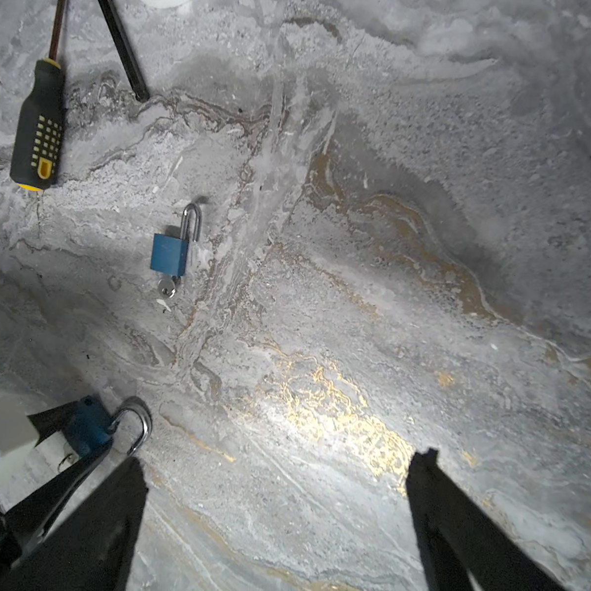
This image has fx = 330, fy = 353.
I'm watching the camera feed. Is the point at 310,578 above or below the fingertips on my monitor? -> The point at 310,578 appears below the fingertips in the 2D image.
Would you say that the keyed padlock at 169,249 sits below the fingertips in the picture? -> No.
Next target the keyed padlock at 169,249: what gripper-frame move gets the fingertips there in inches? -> 2.8 inches left, 0.3 inches up and 6.0 inches forward to get there.
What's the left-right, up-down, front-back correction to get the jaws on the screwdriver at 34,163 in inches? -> Move 7.2 inches left, 2.1 inches up and 8.3 inches forward.
